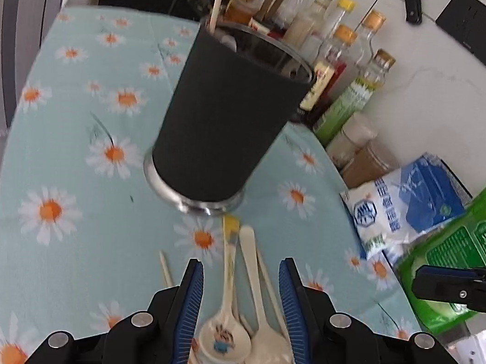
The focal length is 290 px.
Input: How much distance separates the camera from the plain spoon at x=264, y=344?
Output: 21.4 centimetres
Input: Measured side to side, is the black utensil holder larger than 20 centimetres? True or false?
Output: false
Input: Which one is more distant from the lens: the blue-white bag or the printed spoon at x=225, y=330?
Output: the blue-white bag
Input: Along the viewing direction, how far away is the counter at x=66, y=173?
Output: 24.1 centimetres
Input: camera to the black utensil holder distance pls
Output: 21.0 centimetres
